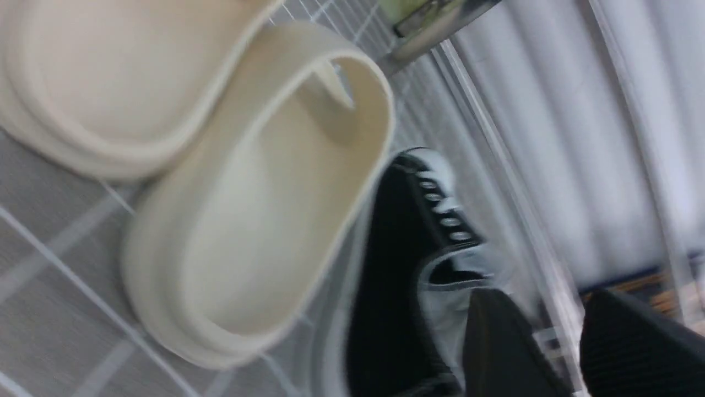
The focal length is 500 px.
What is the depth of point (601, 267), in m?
0.800
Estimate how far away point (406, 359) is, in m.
0.260
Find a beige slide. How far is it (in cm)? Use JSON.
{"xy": [238, 227], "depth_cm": 24.0}
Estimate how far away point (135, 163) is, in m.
0.194
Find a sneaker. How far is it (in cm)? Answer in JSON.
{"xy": [392, 318], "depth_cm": 27.8}
